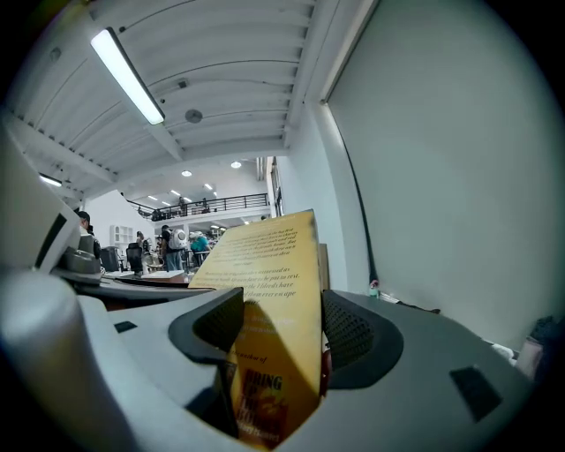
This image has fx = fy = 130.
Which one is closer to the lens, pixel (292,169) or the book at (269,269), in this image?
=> the book at (269,269)
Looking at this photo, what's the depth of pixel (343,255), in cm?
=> 104.8cm
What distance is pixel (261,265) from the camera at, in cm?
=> 11.7cm
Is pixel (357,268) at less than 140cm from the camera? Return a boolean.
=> true
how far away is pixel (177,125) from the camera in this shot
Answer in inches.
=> 53.3in
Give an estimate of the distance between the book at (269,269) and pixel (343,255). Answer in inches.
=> 43.6in
